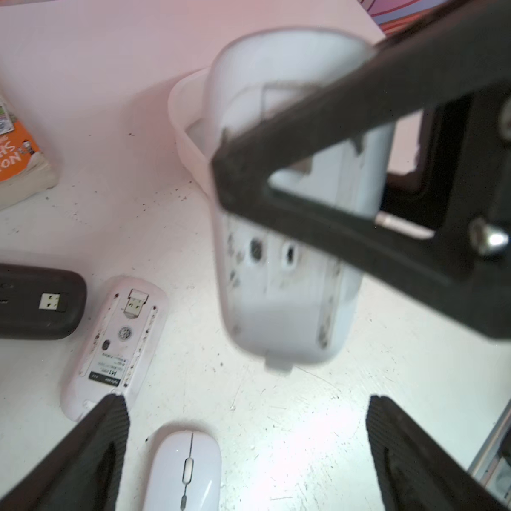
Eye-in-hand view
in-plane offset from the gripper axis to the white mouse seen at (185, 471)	Left 6 centimeters and down 16 centimeters.
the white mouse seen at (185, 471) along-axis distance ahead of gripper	6 centimeters.
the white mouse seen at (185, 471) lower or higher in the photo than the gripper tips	Lower.
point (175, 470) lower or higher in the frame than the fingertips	Lower.
